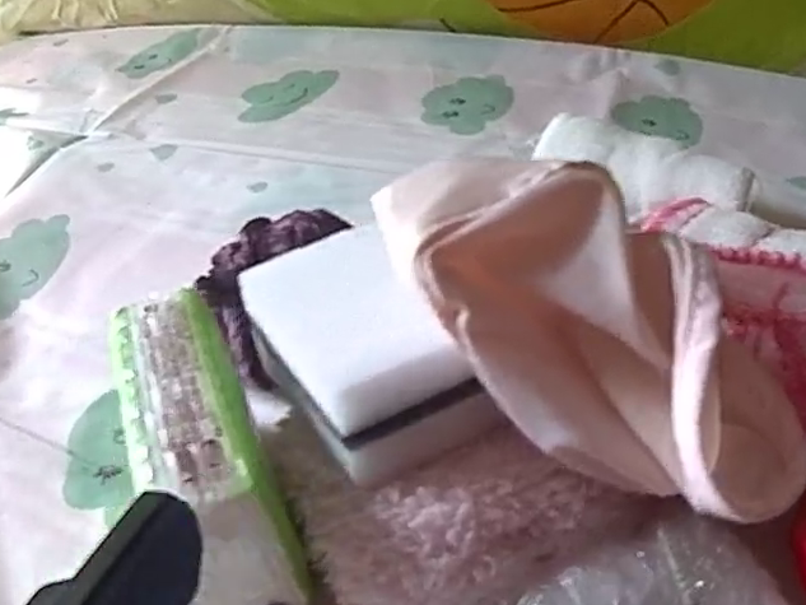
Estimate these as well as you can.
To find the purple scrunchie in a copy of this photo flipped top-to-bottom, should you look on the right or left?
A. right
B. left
B.

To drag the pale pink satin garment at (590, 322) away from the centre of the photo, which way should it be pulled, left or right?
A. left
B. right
B.

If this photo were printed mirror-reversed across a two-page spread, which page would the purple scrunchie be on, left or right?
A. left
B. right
B.

